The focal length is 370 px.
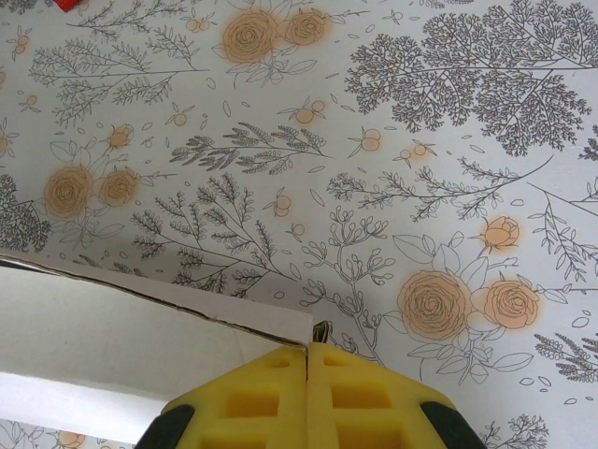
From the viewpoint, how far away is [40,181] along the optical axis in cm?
26.9

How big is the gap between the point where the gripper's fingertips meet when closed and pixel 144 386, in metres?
0.05

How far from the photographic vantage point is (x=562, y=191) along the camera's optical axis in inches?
8.08

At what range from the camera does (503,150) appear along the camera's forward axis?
21.5 centimetres

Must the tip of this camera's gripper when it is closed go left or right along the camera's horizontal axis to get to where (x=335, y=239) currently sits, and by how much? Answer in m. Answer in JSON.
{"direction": "right", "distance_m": 0.020}

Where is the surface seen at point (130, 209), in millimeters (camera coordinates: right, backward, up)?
(-119, -251, 10)

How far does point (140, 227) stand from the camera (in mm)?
247

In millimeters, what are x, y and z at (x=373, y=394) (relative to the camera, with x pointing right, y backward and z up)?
(14, -71, -33)

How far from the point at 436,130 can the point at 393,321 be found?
11.9 cm

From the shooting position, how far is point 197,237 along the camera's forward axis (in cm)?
23.8

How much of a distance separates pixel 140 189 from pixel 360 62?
17.3cm

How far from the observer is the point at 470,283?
204 mm

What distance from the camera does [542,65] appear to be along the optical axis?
0.726 feet

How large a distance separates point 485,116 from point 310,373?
0.681 feet

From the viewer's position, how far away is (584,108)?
8.35 inches

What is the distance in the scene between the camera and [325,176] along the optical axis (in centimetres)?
23.1

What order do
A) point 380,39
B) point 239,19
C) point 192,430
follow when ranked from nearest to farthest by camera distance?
1. point 192,430
2. point 380,39
3. point 239,19

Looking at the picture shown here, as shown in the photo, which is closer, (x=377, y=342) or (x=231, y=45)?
(x=377, y=342)

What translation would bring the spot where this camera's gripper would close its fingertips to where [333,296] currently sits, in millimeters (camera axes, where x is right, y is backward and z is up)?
(17, -123, -7)

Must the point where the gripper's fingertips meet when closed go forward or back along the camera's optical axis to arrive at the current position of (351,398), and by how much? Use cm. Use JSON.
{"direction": "back", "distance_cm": 2.1}

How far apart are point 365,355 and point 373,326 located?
0.02m

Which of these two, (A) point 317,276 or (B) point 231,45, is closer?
(A) point 317,276

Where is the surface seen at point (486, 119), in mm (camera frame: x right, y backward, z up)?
(113, -221, 64)

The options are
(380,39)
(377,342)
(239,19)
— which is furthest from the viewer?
(239,19)

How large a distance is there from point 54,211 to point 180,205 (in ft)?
0.33

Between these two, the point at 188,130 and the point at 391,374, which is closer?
the point at 391,374
